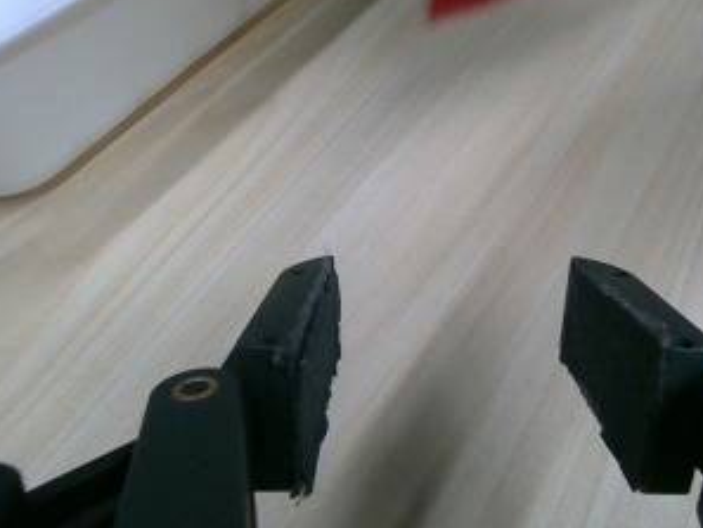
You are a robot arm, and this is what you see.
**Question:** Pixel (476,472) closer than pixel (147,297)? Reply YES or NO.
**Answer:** YES.

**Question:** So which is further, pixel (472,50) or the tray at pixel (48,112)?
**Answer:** Pixel (472,50).

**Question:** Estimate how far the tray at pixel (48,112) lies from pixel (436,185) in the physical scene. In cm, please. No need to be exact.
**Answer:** ~12 centimetres.

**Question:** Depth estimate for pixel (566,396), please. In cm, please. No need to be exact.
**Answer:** ~14 centimetres.

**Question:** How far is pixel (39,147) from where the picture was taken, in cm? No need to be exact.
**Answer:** ~16 centimetres.

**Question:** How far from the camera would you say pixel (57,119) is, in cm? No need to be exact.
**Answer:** ~16 centimetres.

